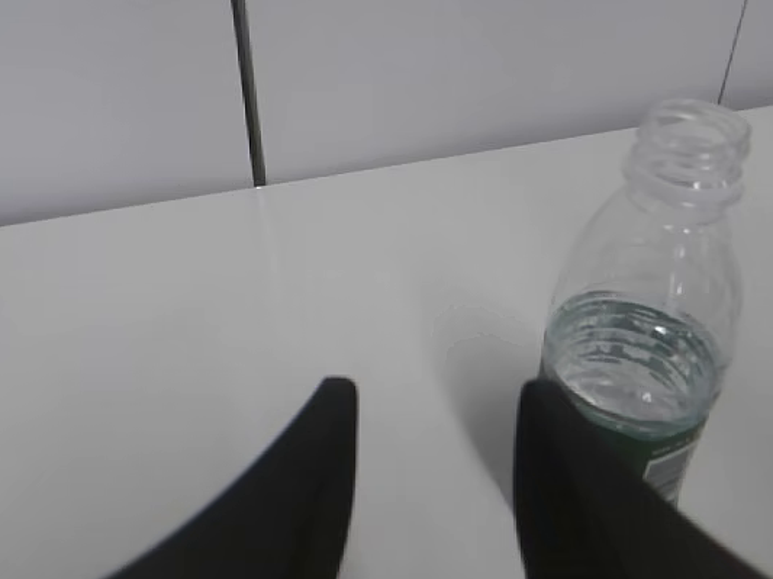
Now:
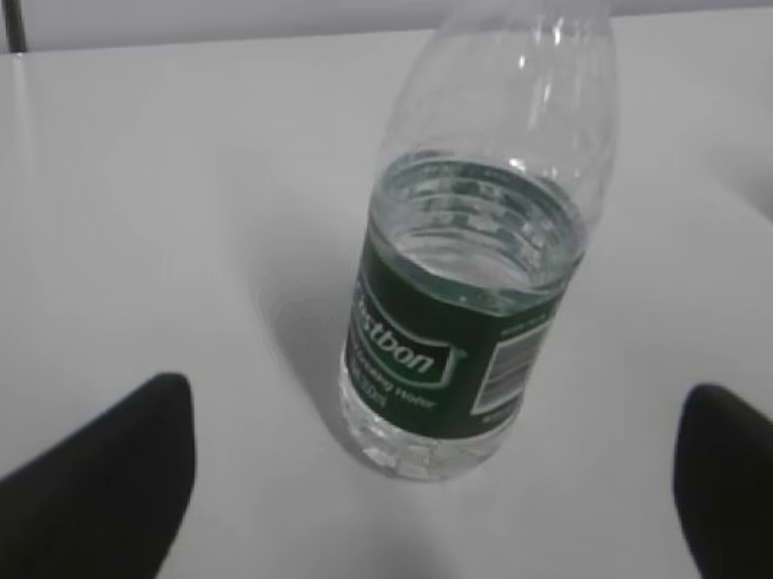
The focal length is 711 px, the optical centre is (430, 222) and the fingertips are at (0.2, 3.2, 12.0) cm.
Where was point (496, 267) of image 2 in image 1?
[649, 392]
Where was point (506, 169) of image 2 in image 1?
[655, 307]
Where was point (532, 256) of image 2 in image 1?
[680, 382]
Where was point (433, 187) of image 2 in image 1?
[593, 323]
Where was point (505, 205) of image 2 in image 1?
[655, 338]
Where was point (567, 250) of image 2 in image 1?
[709, 384]
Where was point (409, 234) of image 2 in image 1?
[574, 362]
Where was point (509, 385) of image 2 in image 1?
[663, 492]
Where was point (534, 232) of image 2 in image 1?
[681, 362]
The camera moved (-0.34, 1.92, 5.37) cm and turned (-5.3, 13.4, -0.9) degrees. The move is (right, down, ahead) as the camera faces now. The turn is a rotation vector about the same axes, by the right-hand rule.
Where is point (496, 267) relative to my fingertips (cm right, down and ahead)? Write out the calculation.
Same point in image 1: (649, 392)
Lens distortion: small
With the camera's turn undone = (649, 392) rotated by (5.3, -13.4, 0.9) degrees = (472, 320)
Shift in y = 320 - 267 = 53 px
Pixels from centre = 320 - 222 = 98 px
Depth = (focal length * move down - pixels from centre * move ahead) / shift = (711 * 1.92 - 98 * 5.37) / 53 = (1365.12 - 526.26) / 53 = 838.86 / 53 = 15.8 cm
Right of the camera = (x - centre x) * depth / focal length = (496 - 430) * 15.8 / 711 = 1.5 cm
Down from the camera = (y - centre y) * depth / focal length = (267 - 222) * 15.8 / 711 = 1.0 cm
From the fingertips = (right, down, depth) - fingertips = (1.5, 1.0, 15.8) - (0.2, 3.2, 12.0) = (1.3, -2.2, 3.8) cm
Would closing now pinch that exact spot? no
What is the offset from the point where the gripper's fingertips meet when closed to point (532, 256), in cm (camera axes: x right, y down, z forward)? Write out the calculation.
Same point in image 1: (680, 382)
Lens distortion: small
With the camera's turn undone = (680, 382) rotated by (5.3, -13.4, 0.9) degrees = (500, 310)
Shift in y = 310 - 256 = 54 px
Pixels from centre = 310 - 222 = 88 px
Depth = (focal length * move down - pixels from centre * move ahead) / shift = (711 * 1.92 - 88 * 5.37) / 54 = (1365.12 - 472.56) / 54 = 892.56 / 54 = 16.5 cm
Right of the camera = (x - centre x) * depth / focal length = (532 - 430) * 16.5 / 711 = 2.4 cm
Down from the camera = (y - centre y) * depth / focal length = (256 - 222) * 16.5 / 711 = 0.8 cm
From the fingertips = (right, down, depth) - fingertips = (2.4, 0.8, 16.5) - (0.2, 3.2, 12.0) = (2.2, -2.4, 4.5) cm
Would closing now pinch that exact spot? no
